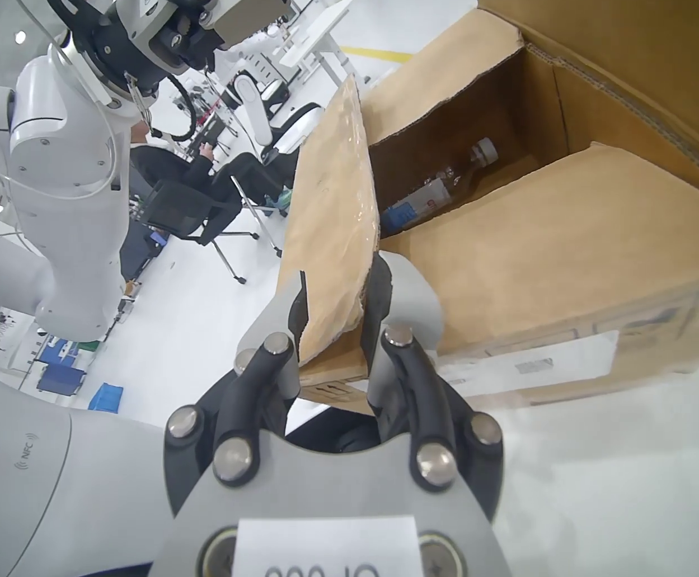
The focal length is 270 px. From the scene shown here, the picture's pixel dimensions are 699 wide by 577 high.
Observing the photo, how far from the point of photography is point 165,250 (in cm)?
401.4

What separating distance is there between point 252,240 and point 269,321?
2.445m

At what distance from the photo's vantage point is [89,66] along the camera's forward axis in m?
0.167

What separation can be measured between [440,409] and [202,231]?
203.3 cm

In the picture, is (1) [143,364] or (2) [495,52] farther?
(1) [143,364]

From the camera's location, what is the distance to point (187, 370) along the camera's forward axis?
1.974 metres

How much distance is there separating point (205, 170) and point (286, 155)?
714 millimetres

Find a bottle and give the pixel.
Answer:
[440,189]

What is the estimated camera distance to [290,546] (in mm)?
46

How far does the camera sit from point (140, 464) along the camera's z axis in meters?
0.333

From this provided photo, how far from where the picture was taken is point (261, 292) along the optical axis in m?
1.849

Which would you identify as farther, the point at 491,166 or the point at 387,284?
the point at 491,166

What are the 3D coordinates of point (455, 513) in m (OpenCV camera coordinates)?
(0.021, 0.044, 0.052)

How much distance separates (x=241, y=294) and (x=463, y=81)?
6.719 ft

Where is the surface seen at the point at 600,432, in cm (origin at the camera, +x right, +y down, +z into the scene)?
(17.3, 9.9, 17.9)

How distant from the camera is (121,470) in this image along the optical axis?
309 millimetres

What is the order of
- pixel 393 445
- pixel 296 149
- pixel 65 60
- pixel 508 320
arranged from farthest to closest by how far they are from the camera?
pixel 296 149, pixel 65 60, pixel 508 320, pixel 393 445

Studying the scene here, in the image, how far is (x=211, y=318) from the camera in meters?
2.119
